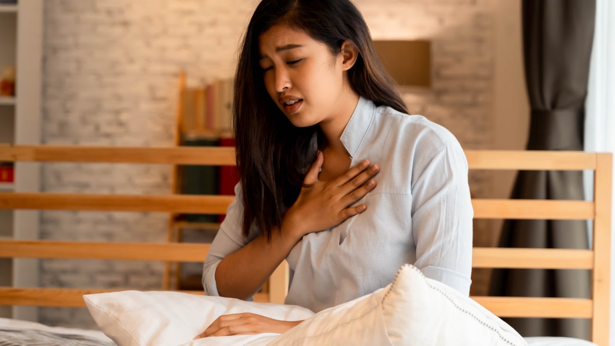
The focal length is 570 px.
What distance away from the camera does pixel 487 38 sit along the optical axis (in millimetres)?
3713

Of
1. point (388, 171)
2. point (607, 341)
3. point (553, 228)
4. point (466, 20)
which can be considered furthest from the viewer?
point (466, 20)

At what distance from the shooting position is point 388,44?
129 inches

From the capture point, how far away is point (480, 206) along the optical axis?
1.89m

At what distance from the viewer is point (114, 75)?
3.81m

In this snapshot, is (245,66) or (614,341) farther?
(614,341)

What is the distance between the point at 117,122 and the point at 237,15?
42.3 inches

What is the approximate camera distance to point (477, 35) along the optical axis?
3.71 meters

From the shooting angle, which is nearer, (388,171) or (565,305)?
(388,171)

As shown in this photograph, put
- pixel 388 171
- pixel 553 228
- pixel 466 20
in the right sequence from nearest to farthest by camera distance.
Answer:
pixel 388 171 < pixel 553 228 < pixel 466 20

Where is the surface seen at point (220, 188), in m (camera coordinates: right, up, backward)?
(-0.54, -0.10, -3.58)

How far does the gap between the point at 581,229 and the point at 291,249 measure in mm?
1519

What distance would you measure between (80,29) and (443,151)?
3.33 metres

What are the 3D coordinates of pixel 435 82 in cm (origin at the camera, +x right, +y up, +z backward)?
(83, 59, -372)

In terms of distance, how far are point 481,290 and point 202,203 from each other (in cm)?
231

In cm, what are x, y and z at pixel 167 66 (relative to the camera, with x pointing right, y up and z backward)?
(-93, 71, -380)

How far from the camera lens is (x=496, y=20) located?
363cm

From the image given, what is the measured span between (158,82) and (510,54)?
2243 mm

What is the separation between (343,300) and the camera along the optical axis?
3.95 ft

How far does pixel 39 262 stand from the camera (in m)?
3.79

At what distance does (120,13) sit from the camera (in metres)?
3.78

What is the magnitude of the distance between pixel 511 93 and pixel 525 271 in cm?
128

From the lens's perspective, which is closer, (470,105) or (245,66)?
(245,66)
